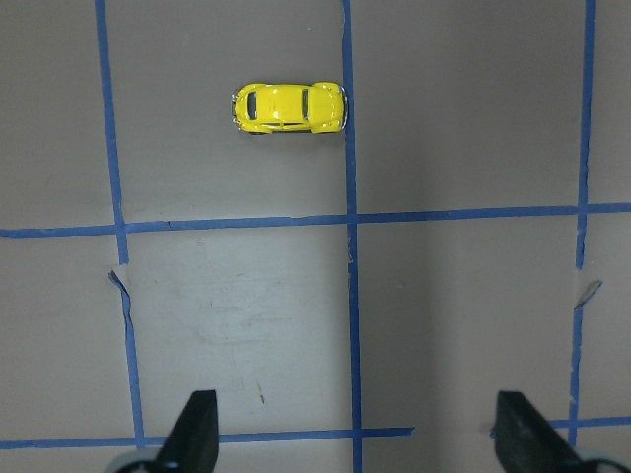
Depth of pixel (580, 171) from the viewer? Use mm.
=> 469 mm
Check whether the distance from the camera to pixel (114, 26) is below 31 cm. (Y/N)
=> N
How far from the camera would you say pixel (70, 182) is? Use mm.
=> 464 mm
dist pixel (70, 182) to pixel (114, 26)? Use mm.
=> 162 mm
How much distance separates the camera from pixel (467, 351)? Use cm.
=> 49.3 cm
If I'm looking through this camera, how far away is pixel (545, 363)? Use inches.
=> 19.5 in
